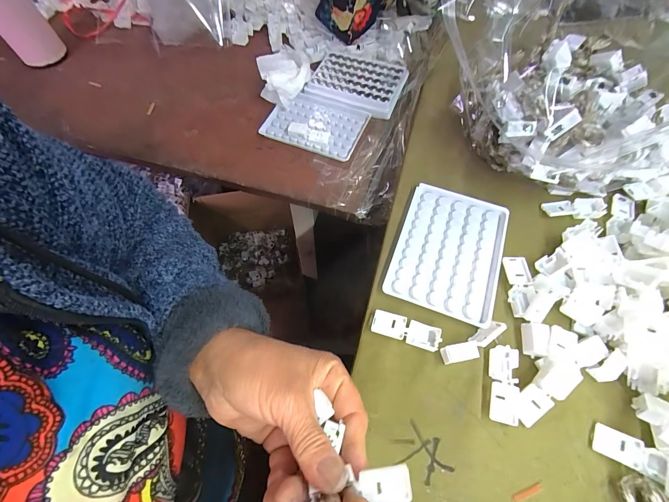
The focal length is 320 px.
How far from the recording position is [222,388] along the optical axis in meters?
0.205

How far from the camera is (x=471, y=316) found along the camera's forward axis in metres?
0.275

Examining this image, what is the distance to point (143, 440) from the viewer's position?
22.4 cm

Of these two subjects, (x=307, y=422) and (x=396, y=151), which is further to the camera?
(x=396, y=151)

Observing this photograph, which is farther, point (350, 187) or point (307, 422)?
point (350, 187)

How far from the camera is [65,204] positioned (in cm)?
21.6

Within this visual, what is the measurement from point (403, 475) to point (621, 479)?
0.171m

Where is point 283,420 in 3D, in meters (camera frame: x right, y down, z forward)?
(-0.030, 0.099, 0.187)

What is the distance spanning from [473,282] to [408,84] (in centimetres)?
29.6

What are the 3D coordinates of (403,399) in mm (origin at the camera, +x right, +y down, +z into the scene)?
(54, 116, 251)

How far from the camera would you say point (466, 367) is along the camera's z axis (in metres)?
0.261

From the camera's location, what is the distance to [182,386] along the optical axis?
0.218m

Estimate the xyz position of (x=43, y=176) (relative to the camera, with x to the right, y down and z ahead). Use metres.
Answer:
(-0.188, -0.048, 0.208)

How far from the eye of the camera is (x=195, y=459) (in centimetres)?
30.6

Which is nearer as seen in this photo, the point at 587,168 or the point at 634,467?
the point at 634,467

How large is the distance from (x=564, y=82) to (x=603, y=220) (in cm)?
14.0

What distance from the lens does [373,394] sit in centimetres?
25.0

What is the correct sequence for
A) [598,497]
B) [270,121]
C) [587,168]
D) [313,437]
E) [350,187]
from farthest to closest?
[270,121]
[350,187]
[587,168]
[598,497]
[313,437]

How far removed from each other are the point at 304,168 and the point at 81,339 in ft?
0.949

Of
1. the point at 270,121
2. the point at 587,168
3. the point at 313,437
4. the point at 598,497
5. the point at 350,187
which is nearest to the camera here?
the point at 313,437

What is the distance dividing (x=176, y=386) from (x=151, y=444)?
55 mm

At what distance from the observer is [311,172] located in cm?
40.5

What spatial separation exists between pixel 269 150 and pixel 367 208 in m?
0.154
